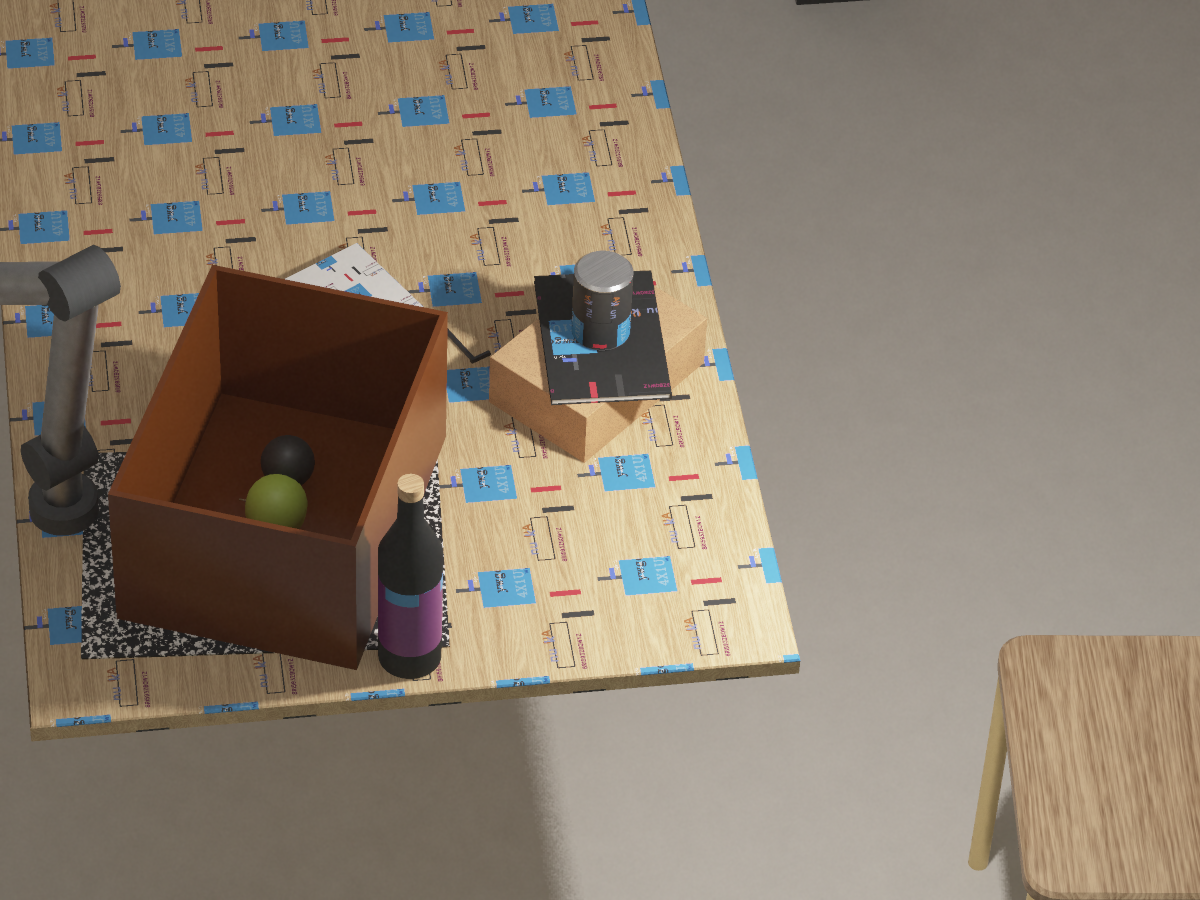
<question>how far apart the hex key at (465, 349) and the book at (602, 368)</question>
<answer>Approx. 0.2m</answer>
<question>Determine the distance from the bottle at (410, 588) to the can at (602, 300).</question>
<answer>Approx. 0.5m</answer>
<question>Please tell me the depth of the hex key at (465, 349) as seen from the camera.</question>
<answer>Approx. 5.4m</answer>
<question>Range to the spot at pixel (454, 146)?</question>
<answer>Approx. 5.6m</answer>
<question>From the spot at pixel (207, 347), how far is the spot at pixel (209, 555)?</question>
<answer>Approx. 0.4m</answer>
